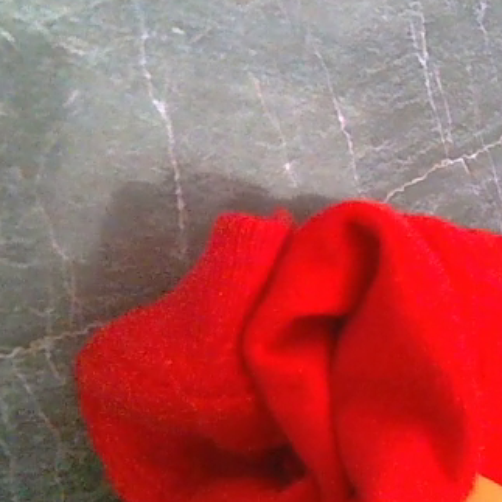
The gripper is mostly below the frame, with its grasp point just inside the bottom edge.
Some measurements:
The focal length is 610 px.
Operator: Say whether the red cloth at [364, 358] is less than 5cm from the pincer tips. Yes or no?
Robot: yes
